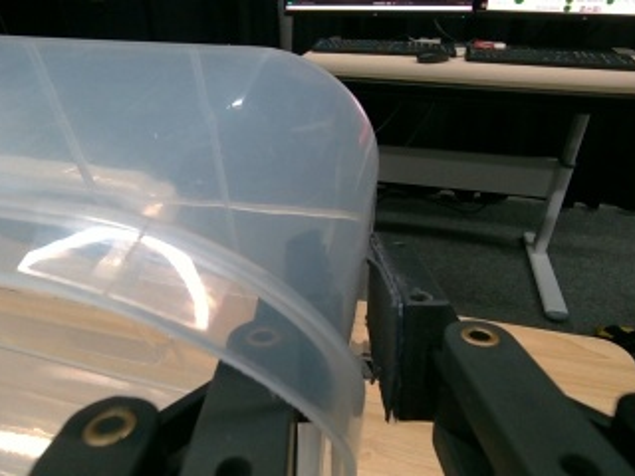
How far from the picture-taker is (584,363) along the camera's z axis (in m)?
0.409

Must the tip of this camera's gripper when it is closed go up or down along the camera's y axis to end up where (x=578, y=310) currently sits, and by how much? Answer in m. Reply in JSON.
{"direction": "down", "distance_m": 0.233}

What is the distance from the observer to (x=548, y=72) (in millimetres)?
1111

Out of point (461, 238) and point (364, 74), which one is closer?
point (364, 74)

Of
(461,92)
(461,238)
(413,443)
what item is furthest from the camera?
(461,238)

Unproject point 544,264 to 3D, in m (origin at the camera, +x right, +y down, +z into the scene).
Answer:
(0.837, 0.099, 1.595)

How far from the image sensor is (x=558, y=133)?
5.948 ft

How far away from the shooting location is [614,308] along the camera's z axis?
1454 mm

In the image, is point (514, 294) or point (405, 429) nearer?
point (405, 429)

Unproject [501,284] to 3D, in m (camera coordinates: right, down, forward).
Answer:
(0.660, 0.168, 1.558)

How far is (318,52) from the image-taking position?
52.39 inches

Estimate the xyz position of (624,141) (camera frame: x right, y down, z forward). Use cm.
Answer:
(130.6, -41.0, 184.5)

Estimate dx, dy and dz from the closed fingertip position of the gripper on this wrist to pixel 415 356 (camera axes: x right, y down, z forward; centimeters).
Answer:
(1.1, 1.3, -3.4)

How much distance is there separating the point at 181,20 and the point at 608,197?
1.991m

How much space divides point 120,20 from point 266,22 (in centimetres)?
63.7

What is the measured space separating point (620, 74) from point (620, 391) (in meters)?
1.036

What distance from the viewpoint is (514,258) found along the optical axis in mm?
1689

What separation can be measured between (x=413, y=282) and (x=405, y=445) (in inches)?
11.70

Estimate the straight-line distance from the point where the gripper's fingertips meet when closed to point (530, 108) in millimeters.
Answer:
1059

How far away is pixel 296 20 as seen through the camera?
182.1 centimetres

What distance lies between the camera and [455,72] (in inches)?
43.70

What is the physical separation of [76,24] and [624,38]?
1844mm

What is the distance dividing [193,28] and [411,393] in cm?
187.1

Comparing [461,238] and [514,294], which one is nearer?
[514,294]

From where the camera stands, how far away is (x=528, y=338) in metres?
0.437

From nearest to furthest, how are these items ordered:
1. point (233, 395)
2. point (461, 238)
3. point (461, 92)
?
point (233, 395) < point (461, 92) < point (461, 238)

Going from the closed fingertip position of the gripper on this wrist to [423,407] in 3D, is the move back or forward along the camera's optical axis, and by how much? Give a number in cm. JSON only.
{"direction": "back", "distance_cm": 3.3}
